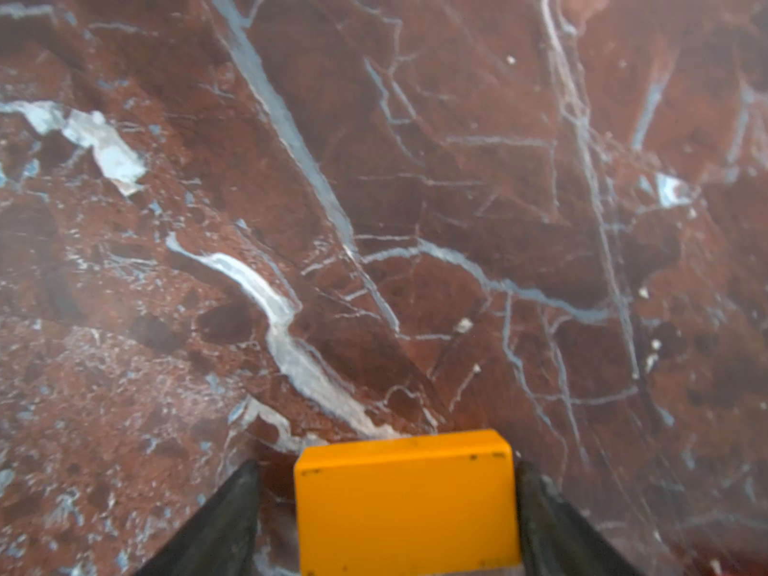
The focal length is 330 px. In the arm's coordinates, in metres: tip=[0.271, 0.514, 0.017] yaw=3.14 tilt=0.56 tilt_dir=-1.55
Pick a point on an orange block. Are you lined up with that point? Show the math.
Orange block: at (407, 503)
Spot straight below the gripper: (379, 476)
Error right in the picture ≈ 0.008 m
Error up in the picture ≈ -0.001 m
Picture right, in the arm's axes = (cos(yaw), sin(yaw)) = (cos(3.14), sin(3.14)) = (-1.000, 0.002)
Picture up, in the arm's axes = (-sin(yaw), cos(yaw)) = (-0.002, -1.000)
Move = error right × picture right + error up × picture up = 0.008 × (-1.000, 0.002) + (-0.001) × (-0.002, -1.000) = (-0.008, 0.001) m
New position = tip + move = (0.271, 0.514) + (-0.008, 0.001) = (0.263, 0.515) m
Distance to move = √((-0.008)² + 0.001²) = 0.008 m
Lined up (within 0.02 m)? 0.008 < 0.02, so yes
